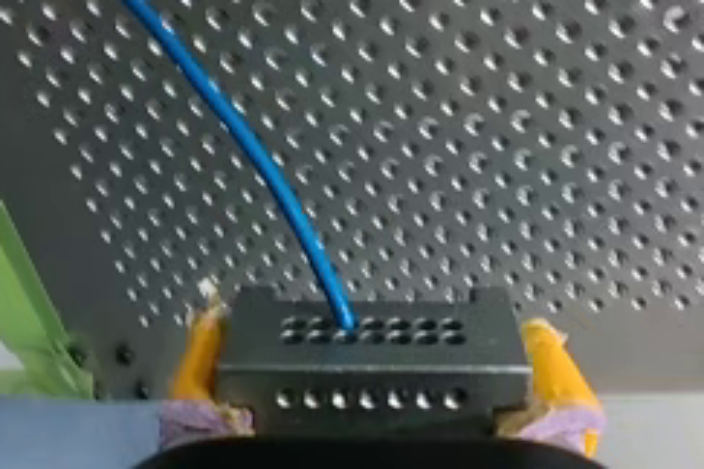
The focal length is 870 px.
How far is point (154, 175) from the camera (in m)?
0.414
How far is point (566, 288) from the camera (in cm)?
43.2
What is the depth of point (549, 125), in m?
0.374
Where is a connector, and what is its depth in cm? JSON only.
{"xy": [369, 354], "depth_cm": 11.9}
